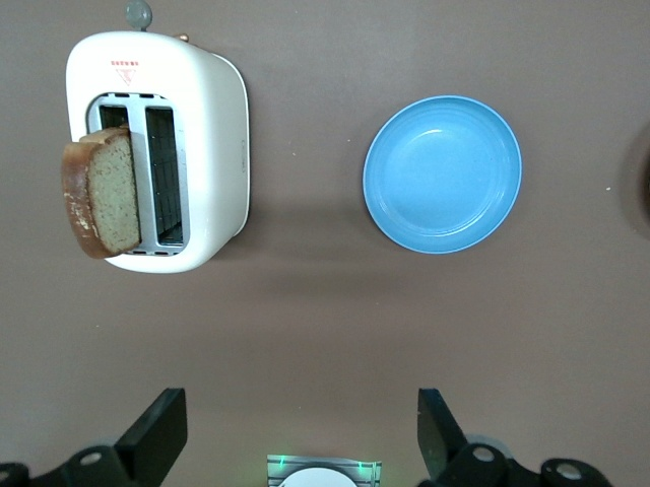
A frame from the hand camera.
If this photo were printed across a two-page spread, which page would the toaster be on, right or left?
Answer:
left
Suppose a fan blew on the toaster from the side that faces away from the centre of the picture. Which way would it get pushed, right or left?
Answer:
right
